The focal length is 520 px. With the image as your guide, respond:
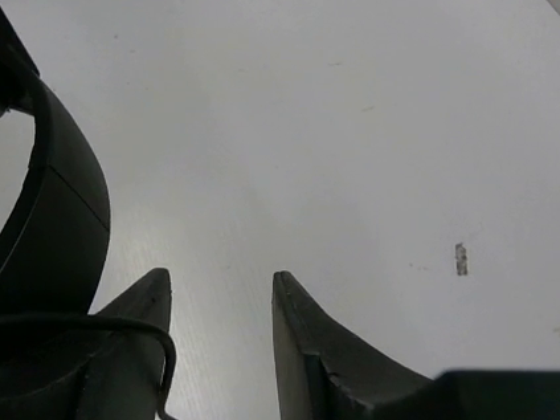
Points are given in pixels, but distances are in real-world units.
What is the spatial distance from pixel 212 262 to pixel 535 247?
0.961 feet

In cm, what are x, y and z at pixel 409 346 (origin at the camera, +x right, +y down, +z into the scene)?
(10.1, 10.7, 41.5)

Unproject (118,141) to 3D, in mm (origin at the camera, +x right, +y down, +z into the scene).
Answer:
(-145, -62, 458)

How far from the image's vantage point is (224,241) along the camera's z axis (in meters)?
0.43

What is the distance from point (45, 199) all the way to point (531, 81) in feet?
2.01

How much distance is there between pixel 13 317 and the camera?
83mm

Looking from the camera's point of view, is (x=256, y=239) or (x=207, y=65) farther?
(x=207, y=65)

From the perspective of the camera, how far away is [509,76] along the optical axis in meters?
0.59

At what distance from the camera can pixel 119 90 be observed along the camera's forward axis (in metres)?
0.48

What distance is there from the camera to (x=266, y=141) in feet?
1.60

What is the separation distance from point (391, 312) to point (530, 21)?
0.44 meters

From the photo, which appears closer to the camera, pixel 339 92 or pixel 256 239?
pixel 256 239

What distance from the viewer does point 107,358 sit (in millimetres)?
82

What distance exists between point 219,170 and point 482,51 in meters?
0.35

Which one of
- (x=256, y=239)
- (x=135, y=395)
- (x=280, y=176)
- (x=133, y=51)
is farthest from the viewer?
(x=133, y=51)

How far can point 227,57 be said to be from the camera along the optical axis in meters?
0.53

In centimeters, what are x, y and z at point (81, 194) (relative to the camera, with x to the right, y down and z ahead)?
(-4.1, -0.3, 10.5)

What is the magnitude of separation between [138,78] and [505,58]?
0.41 meters

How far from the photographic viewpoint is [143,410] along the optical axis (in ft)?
0.35

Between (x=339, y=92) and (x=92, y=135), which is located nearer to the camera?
(x=92, y=135)

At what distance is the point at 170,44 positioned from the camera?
52.6 centimetres

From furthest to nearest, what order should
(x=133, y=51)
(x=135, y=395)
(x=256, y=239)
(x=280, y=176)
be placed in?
1. (x=133, y=51)
2. (x=280, y=176)
3. (x=256, y=239)
4. (x=135, y=395)

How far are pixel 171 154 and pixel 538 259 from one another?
341 mm
